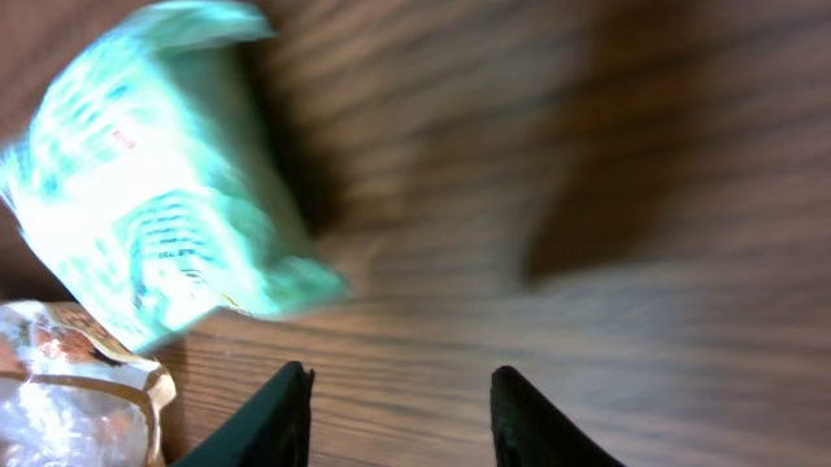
jaws-to-teal packet at <146, 193> translation (meters; use signs: + is left and down and forward):
[0.069, -0.035, 0.031]
